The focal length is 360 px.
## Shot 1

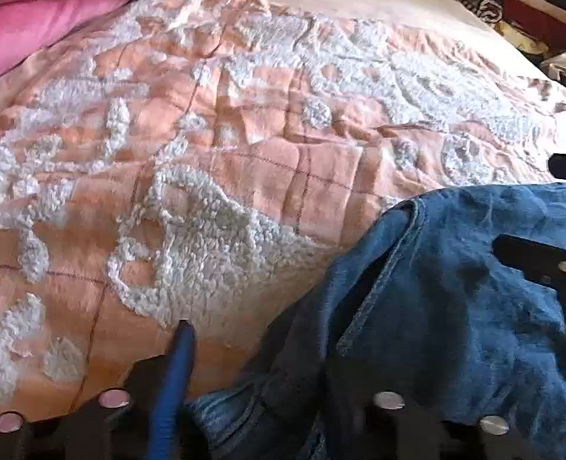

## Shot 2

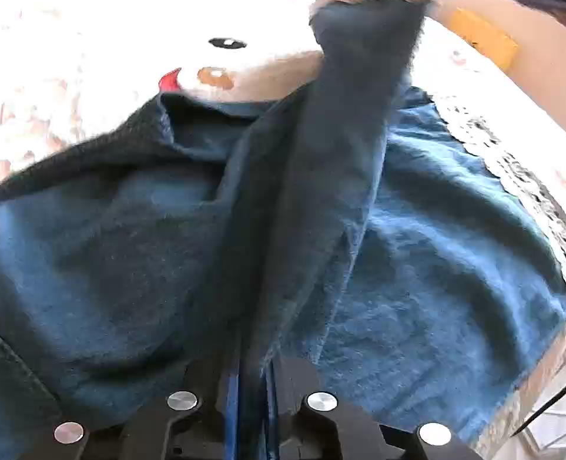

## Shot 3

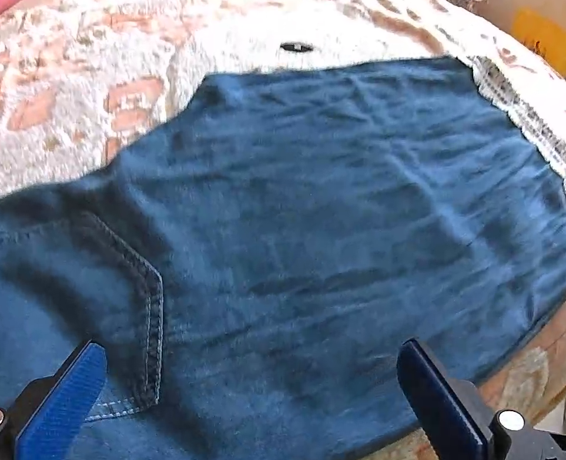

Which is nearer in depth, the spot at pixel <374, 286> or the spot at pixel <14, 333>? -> spot at pixel <14, 333>
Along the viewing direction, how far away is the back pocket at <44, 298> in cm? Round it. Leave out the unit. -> 14
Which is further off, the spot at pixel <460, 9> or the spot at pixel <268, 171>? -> spot at pixel <460, 9>
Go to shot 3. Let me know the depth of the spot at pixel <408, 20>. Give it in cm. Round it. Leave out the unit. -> 38
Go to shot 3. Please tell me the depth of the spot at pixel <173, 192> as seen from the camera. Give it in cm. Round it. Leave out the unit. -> 18
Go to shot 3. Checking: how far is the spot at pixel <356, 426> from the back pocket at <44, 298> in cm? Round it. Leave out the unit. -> 15
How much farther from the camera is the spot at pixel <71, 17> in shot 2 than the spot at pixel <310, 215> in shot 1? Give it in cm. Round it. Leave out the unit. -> 8
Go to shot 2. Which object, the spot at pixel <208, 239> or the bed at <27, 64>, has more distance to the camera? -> bed at <27, 64>
